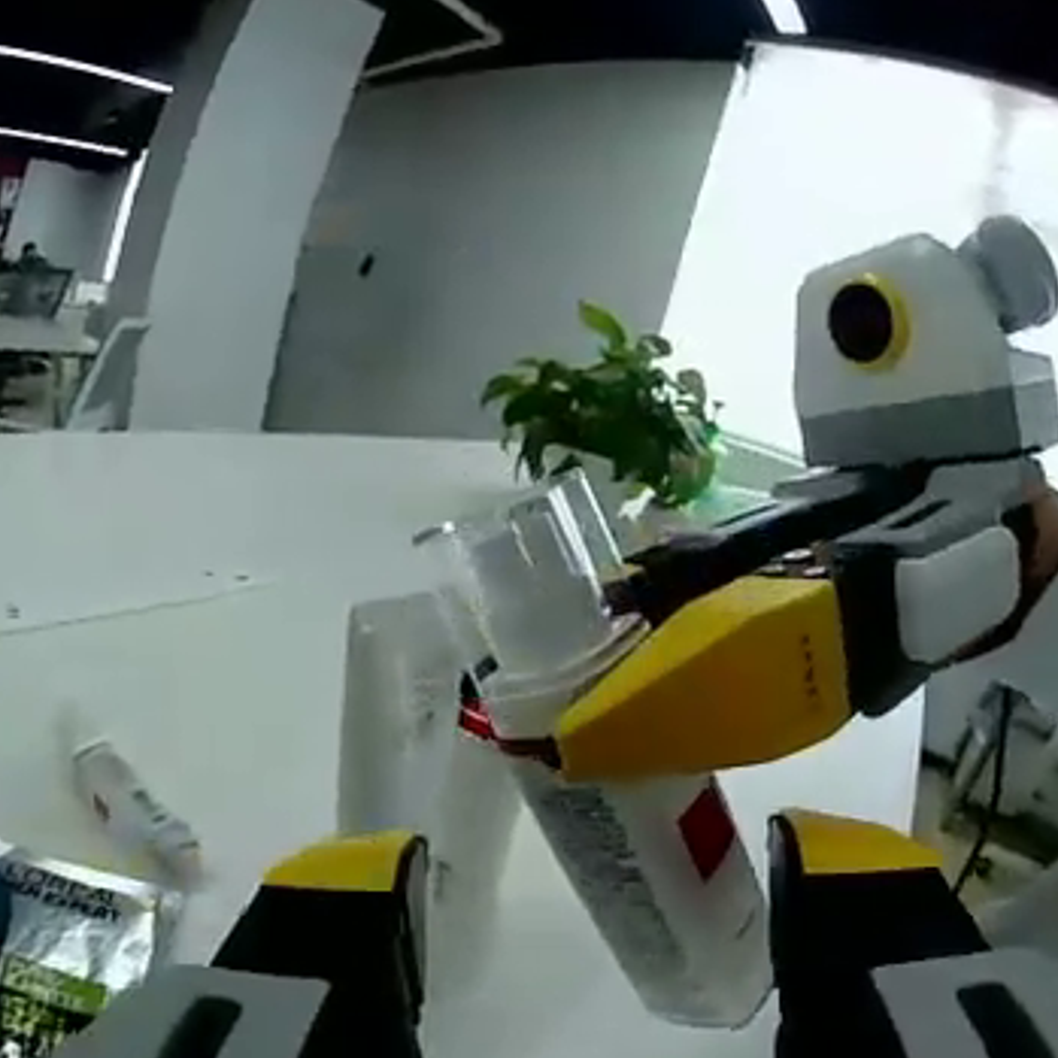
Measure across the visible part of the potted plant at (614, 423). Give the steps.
Actual span: about 32.7 cm
Edge pixels: (558, 359), (686, 505)
Span in pixels = sqrt((686 - 558)^2 + (505 - 359)^2) = 194 px
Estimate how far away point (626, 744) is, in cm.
8.9
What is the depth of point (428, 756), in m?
0.197
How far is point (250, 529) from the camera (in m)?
0.645
